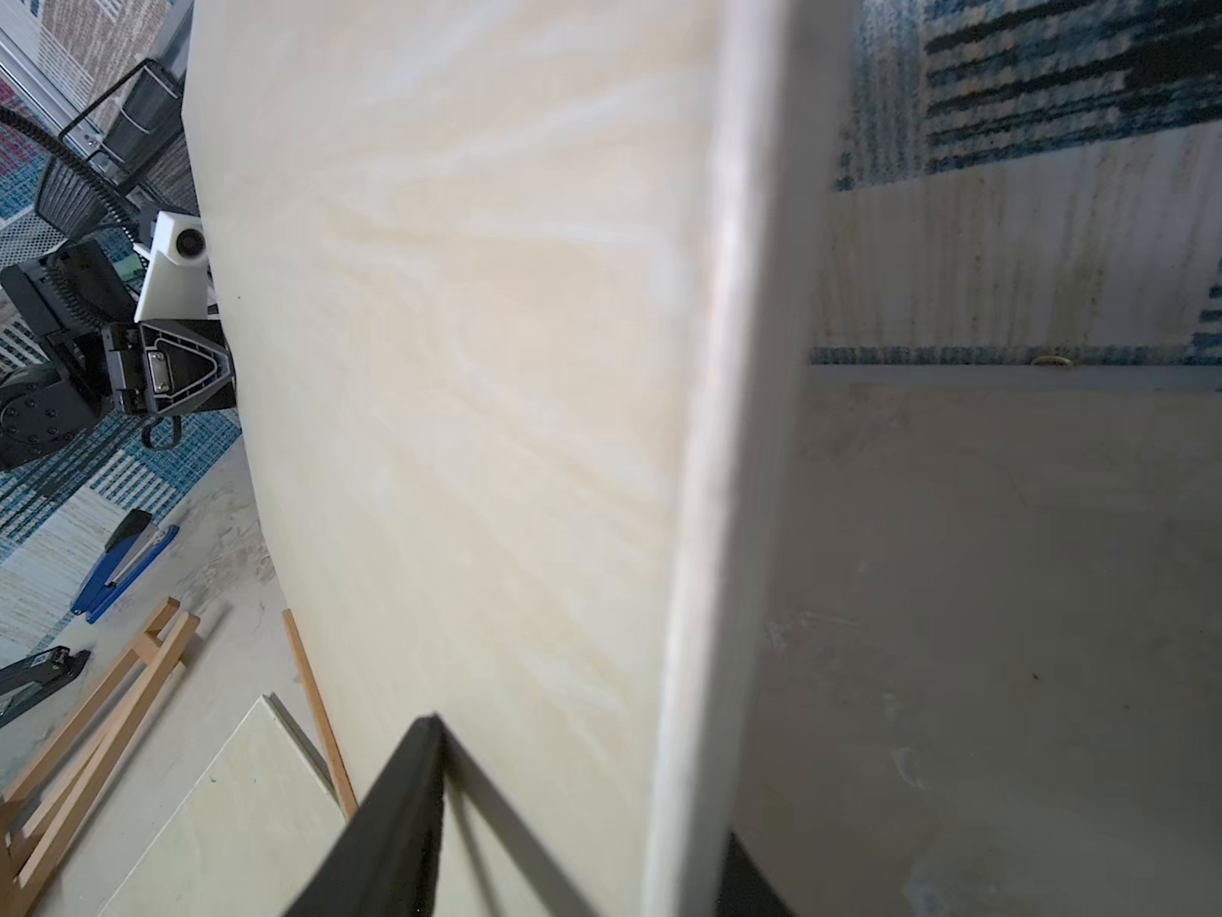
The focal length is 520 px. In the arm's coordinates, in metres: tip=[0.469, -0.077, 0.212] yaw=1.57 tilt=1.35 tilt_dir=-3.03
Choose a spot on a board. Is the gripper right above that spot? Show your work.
Board: pixel (486, 397)
Where the gripper would land: (538, 748)
Gap right in the image ≈ 0.026 m, after correcting for the viewing angle (in raw pixels, the point is left of the landing spot)
Gap up in the image ≈ 0.007 m
Image right, in the arm's axes = (cos(yaw), sin(yaw)) = (cos(1.57), sin(1.57)) = (0.001, 1.000)
Image up, in the arm's axes = (-sin(yaw), cos(yaw)) = (-1.000, 0.001)
Move = gap right × image right + gap up × image up = 0.026 × (0.001, 1.000) + 0.007 × (-1.000, 0.001) = (-0.007, 0.026) m
Target = tip + move = (0.469, -0.077) + (-0.007, 0.026) = (0.462, -0.051) m
Distance to move = √((-0.007)² + 0.026²) = 0.027 m
Lined up (within 0.02 m)? 0.027 ≥ 0.02, so no
